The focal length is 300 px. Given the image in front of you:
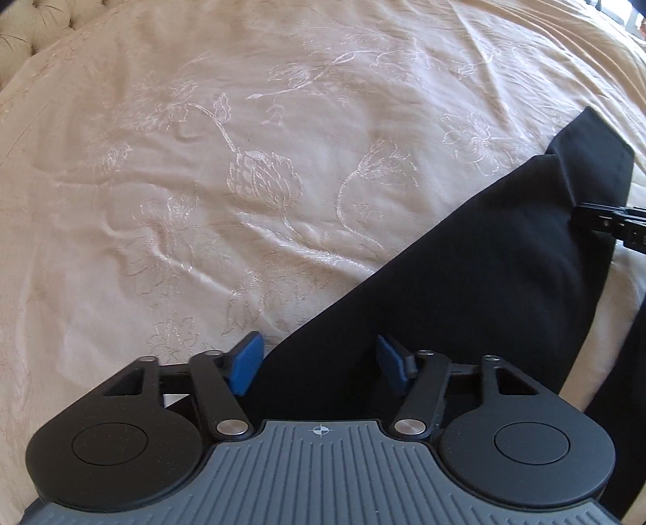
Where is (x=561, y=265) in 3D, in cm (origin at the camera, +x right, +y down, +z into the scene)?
(15.9, -0.3, 15.1)

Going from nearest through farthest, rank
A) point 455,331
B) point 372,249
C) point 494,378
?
point 494,378 < point 455,331 < point 372,249

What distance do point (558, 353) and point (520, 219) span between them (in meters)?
0.086

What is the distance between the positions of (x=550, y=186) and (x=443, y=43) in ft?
0.843

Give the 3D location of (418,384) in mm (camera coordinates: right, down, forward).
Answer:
(28, 33, 79)

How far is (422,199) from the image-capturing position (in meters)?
0.181

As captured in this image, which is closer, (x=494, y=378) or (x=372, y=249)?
(x=494, y=378)

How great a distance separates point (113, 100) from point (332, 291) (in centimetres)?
38.5

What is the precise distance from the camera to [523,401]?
0.202 feet

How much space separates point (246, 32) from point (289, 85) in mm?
190

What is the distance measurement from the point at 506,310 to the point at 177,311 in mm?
182

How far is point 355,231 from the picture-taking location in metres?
0.175

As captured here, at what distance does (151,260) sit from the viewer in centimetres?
17.0

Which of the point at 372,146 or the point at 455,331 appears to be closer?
the point at 455,331

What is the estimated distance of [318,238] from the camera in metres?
0.175

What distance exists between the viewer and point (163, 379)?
0.279 feet

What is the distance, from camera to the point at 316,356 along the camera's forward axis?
5.35 inches

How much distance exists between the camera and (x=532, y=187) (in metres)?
0.171

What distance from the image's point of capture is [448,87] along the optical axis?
235 mm

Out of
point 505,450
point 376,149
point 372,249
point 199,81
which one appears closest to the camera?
point 505,450

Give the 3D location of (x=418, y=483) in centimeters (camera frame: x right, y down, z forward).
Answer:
(1.8, 3.9, 4.3)

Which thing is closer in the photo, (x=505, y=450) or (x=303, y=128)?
(x=505, y=450)

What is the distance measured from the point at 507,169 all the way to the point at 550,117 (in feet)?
0.460
